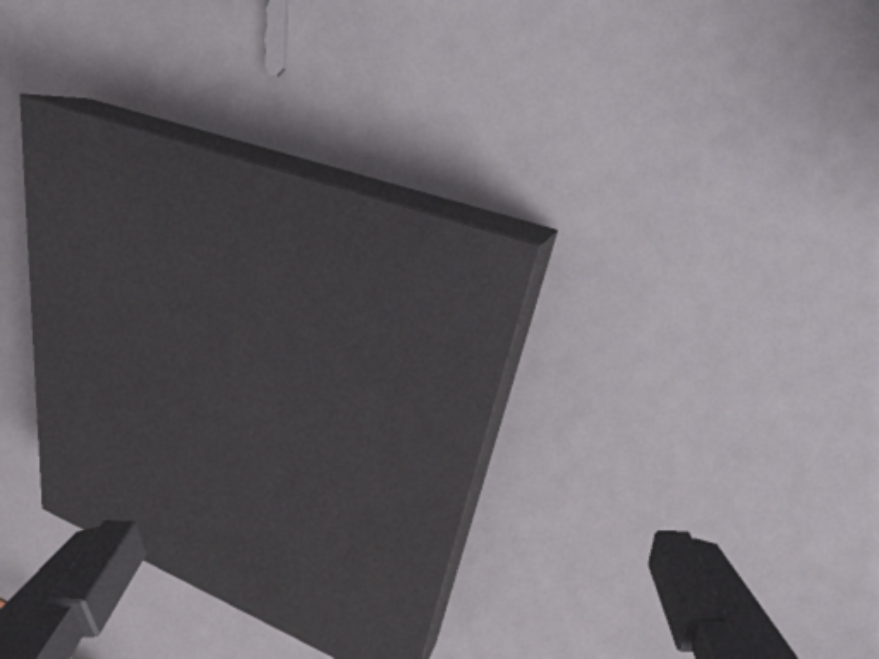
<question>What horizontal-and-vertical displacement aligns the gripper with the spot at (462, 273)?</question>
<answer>right by 1.3 cm, up by 1.8 cm</answer>
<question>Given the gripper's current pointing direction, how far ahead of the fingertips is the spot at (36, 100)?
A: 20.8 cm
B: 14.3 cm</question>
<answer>B</answer>
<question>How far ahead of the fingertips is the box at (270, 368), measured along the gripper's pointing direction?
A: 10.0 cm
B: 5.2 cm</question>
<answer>A</answer>
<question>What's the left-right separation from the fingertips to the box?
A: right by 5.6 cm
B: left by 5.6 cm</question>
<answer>B</answer>
